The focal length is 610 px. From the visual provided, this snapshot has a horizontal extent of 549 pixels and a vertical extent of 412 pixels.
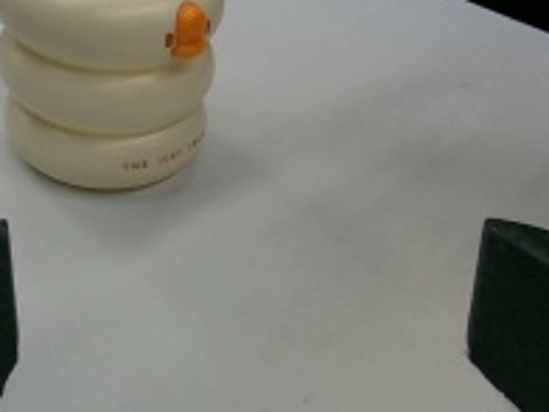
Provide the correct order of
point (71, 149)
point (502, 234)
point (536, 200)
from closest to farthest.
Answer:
point (502, 234) → point (71, 149) → point (536, 200)

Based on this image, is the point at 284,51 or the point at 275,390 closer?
the point at 275,390

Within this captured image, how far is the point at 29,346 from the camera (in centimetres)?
21.9

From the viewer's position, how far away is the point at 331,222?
1.016ft

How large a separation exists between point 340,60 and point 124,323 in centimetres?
28.5

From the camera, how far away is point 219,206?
0.302 meters

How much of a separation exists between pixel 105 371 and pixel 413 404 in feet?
0.382

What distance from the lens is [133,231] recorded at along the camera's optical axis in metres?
0.276

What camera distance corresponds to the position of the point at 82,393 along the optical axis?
20.9 centimetres

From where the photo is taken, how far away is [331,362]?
0.243 metres

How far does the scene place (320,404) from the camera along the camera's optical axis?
227 mm

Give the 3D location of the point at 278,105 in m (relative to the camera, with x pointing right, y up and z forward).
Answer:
(0.001, 0.063, 0.387)

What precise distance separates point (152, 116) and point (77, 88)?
0.035 meters

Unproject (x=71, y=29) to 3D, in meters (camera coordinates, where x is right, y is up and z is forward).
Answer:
(-0.080, 0.070, 0.233)

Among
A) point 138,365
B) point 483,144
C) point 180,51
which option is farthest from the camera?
point 483,144

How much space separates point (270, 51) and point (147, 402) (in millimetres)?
296

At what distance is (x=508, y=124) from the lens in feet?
1.387

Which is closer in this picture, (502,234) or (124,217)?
(502,234)

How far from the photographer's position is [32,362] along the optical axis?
0.213m

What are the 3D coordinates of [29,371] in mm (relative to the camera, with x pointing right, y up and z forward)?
(-89, -60, 211)

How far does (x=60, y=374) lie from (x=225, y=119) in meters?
0.194

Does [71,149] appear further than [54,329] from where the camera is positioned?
Yes

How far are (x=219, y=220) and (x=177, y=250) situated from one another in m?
0.030
